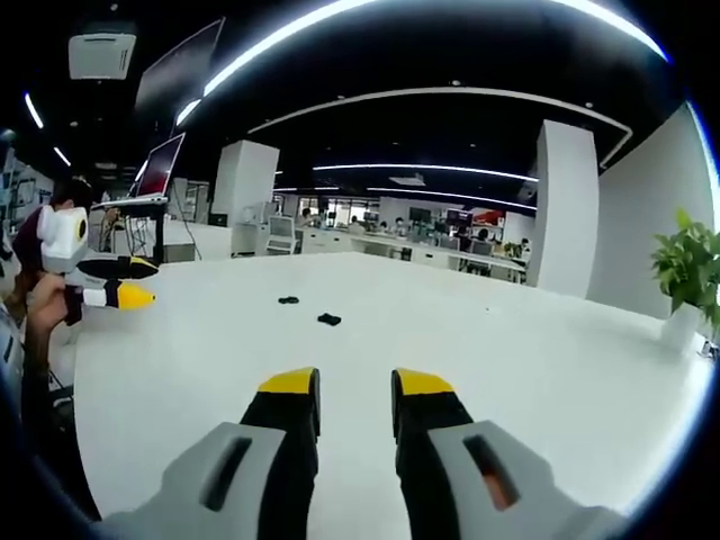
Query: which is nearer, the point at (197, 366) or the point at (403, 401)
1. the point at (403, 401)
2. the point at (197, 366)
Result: 1
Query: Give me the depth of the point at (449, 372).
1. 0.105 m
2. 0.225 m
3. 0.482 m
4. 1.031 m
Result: 2
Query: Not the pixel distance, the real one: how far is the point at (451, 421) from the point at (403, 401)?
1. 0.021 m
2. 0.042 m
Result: 1
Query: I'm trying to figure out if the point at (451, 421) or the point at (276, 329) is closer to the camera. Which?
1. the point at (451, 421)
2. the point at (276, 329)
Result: 1
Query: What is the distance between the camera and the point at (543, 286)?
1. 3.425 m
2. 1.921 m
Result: 2
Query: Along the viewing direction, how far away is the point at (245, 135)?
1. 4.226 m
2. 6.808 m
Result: 1
